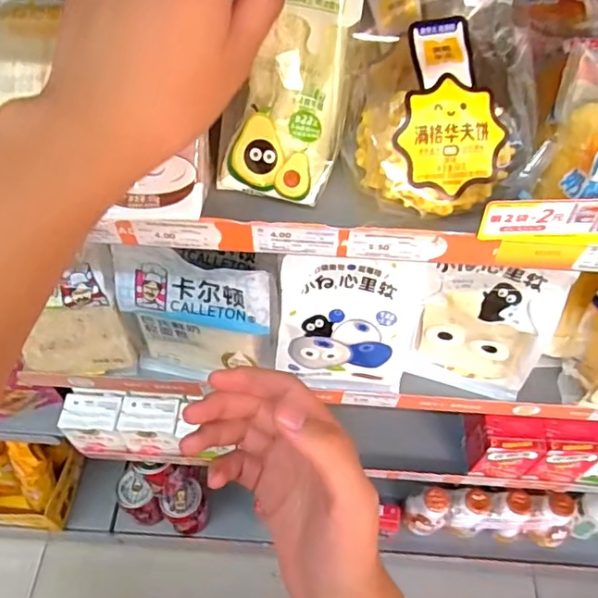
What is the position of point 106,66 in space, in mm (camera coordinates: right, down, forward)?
(-78, -95, 230)

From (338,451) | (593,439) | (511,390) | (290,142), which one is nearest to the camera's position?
(338,451)

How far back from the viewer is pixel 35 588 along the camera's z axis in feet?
2.970

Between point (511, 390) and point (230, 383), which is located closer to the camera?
point (230, 383)

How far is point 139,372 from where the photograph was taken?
1.820ft

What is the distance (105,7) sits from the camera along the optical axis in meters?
0.233

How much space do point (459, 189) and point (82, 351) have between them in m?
0.371

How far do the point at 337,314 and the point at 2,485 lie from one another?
24.97 inches

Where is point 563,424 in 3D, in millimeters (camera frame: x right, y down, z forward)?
(295, 140, 633)

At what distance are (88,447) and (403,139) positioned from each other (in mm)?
552

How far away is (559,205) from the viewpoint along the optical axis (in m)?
0.314

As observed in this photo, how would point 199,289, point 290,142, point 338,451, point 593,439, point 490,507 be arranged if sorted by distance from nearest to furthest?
point 338,451, point 290,142, point 199,289, point 593,439, point 490,507

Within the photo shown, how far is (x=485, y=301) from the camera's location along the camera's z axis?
46.0 cm

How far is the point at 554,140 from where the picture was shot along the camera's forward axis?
1.074 ft

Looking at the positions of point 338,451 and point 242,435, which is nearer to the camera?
point 338,451

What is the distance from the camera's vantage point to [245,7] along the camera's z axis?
0.849 ft

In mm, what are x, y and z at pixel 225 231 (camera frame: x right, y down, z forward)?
(-46, -42, 357)

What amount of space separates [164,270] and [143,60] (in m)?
0.256

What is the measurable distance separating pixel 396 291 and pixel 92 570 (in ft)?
2.387

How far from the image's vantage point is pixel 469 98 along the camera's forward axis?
0.334 m

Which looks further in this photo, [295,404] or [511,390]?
[511,390]

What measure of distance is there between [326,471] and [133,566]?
0.728m

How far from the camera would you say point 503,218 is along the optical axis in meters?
0.324
